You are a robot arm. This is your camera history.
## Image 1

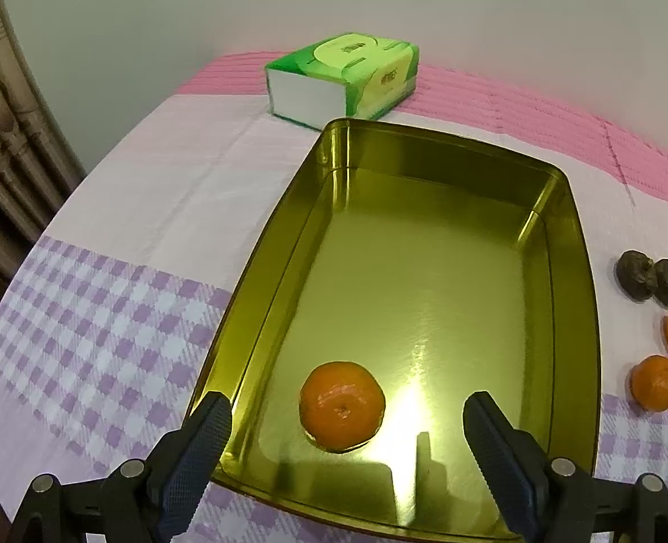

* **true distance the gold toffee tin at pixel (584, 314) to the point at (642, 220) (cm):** 20
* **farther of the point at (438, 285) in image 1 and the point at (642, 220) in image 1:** point at (642, 220) in image 1
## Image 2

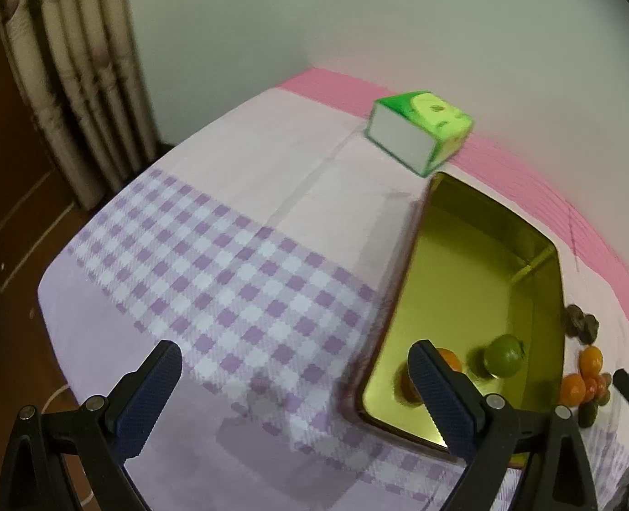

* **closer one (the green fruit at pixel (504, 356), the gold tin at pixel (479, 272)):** green fruit
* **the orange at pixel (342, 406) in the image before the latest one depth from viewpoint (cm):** 14
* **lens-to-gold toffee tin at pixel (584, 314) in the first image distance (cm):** 16
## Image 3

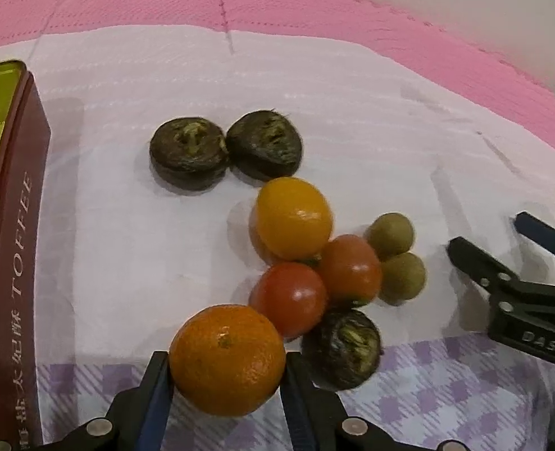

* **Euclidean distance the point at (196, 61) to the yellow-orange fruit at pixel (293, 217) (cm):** 15
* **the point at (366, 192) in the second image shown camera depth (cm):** 29
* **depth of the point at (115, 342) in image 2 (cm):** 17
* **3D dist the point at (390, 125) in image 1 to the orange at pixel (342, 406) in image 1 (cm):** 19
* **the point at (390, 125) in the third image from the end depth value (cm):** 23
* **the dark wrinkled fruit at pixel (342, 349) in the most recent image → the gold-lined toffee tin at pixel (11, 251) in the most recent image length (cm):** 14
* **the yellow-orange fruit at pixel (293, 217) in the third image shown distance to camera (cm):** 15
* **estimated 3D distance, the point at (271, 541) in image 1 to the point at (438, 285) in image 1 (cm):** 18
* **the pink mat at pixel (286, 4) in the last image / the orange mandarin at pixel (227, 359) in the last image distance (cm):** 33
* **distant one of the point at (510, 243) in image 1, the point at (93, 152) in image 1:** point at (93, 152) in image 1
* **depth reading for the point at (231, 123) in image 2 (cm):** 34
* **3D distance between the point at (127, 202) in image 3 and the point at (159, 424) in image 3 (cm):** 11
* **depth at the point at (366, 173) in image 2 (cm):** 31
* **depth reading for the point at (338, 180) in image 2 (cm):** 29
